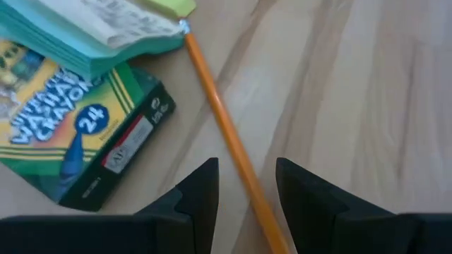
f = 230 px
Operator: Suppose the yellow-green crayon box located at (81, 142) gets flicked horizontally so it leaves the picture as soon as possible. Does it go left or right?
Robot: Left.
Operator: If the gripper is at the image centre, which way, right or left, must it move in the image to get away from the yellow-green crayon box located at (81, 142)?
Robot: Right.
